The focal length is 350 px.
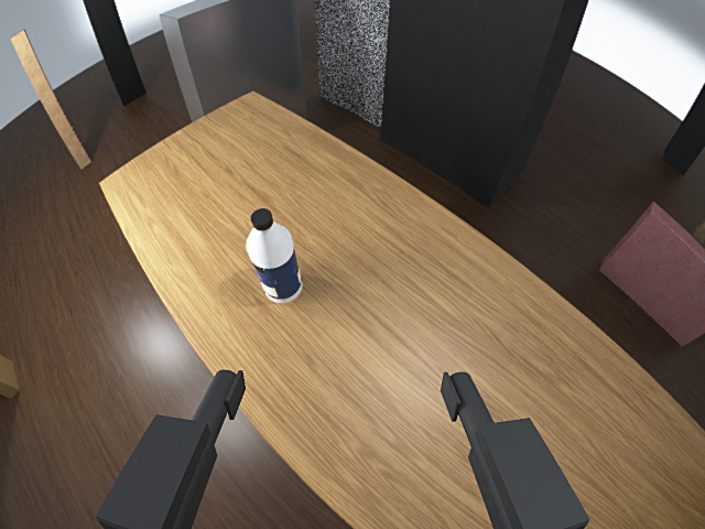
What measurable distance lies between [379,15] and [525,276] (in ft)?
4.541

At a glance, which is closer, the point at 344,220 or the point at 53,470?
the point at 344,220

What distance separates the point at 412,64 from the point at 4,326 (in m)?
2.402

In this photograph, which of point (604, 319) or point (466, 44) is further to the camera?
point (604, 319)

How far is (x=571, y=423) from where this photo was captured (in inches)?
18.62

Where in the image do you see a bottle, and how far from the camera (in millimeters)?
(273, 258), 488 millimeters

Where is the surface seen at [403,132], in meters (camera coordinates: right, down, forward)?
(0.256, -0.657, 1.635)

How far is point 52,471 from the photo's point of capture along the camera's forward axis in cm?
83.1

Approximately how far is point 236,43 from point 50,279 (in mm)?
1471

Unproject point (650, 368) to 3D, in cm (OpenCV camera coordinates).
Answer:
(131.2, 45.8, 108.2)

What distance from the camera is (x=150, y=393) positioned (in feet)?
3.471

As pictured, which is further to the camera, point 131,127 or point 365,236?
point 131,127

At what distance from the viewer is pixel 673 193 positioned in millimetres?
1711

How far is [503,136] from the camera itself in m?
1.225

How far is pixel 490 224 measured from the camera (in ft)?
4.879

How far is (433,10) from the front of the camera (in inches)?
41.49

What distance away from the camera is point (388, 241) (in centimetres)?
67.5

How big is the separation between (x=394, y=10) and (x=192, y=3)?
864 mm
